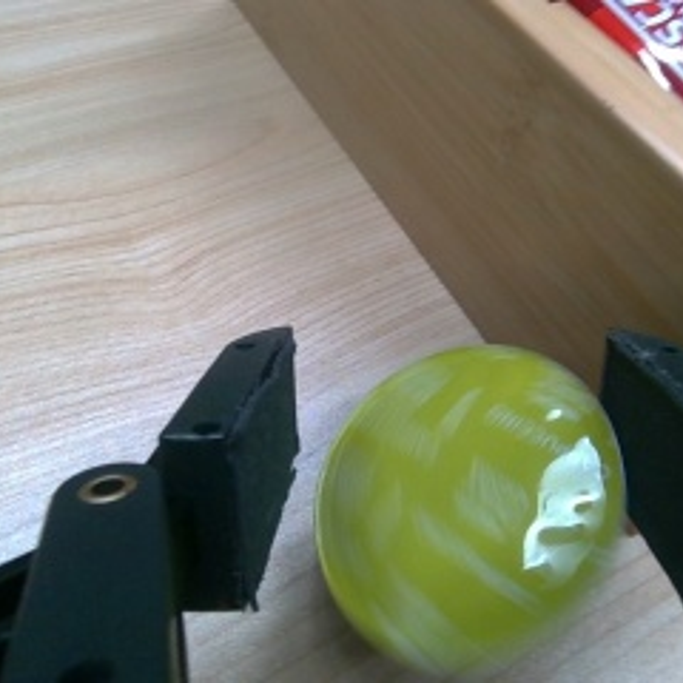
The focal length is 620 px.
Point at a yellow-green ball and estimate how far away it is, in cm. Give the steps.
Pixel: (468, 499)
Edges: (331, 588), (607, 422)
Apparent span = √((607 − 331)² + (588 − 422)²) = 322 px
Real span ≈ 4.3 cm
Depth = focal length × real span / apparent span = 620 × 4.3 / 322 = 8.3 cm
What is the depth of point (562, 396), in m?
0.084
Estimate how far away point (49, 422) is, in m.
0.137
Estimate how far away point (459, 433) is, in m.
0.080
